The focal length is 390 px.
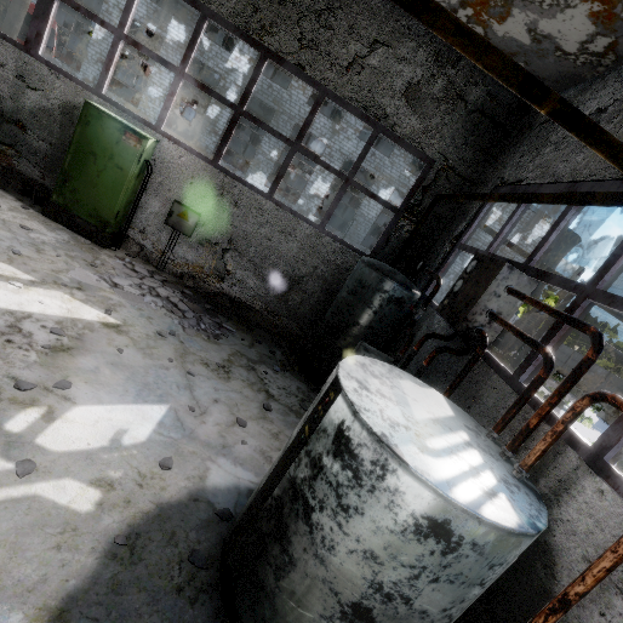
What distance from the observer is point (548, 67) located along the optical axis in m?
6.48

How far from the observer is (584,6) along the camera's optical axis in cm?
498

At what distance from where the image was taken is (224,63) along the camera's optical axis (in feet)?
94.3

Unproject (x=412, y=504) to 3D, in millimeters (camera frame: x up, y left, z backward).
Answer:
(-1219, -639, -2382)

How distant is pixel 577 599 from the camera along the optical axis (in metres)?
2.31

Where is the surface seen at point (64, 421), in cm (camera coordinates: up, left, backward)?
(-114, 255, -403)

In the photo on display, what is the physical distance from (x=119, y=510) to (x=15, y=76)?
8.88m

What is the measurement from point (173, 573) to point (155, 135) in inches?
314

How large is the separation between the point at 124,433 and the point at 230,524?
1.54 meters

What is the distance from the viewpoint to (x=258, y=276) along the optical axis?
902cm

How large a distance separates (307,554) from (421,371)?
3.14m

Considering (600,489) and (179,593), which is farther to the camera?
(179,593)

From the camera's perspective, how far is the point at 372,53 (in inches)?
305

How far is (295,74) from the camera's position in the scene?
7.90m

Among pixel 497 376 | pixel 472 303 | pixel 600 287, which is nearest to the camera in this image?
pixel 600 287

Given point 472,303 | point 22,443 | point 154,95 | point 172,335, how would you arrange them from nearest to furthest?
point 22,443 < point 472,303 < point 172,335 < point 154,95

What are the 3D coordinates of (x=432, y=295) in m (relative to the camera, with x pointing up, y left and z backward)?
(0.26, -1.99, -6.36)

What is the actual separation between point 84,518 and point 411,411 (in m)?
2.92

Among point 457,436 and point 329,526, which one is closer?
point 329,526

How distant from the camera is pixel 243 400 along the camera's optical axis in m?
6.09

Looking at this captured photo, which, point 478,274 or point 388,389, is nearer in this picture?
point 388,389

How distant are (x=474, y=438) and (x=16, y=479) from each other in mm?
3994

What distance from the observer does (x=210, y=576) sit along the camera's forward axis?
3.38m
